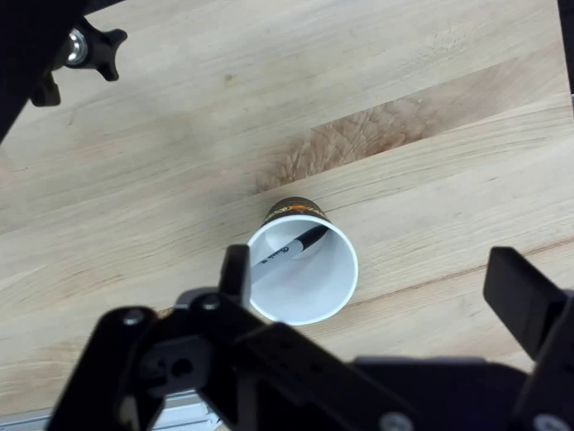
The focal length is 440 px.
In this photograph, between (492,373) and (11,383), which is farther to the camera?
(11,383)

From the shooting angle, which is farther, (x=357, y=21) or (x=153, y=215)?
(x=153, y=215)

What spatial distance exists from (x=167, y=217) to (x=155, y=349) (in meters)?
0.34

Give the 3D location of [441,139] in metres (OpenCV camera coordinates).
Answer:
(0.143, -0.071, 0.406)

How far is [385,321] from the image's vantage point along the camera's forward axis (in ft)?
1.52

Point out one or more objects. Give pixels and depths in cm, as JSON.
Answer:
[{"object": "knob", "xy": [97, 48], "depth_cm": 26.4}]

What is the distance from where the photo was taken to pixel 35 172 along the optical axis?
1.364ft

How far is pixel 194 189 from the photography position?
1.376 ft

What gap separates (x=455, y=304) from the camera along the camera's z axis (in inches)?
18.00

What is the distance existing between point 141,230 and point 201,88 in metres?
0.15

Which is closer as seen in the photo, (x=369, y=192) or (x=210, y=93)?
(x=210, y=93)

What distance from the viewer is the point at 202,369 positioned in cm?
11.6

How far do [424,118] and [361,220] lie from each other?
0.364 feet

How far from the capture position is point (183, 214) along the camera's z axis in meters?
0.43

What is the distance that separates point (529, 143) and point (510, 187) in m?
0.04

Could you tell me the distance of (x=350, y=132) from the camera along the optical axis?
0.40m

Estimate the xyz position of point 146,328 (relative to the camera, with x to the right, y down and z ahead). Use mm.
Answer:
(-33, 27, 103)

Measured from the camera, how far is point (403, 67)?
38.8cm
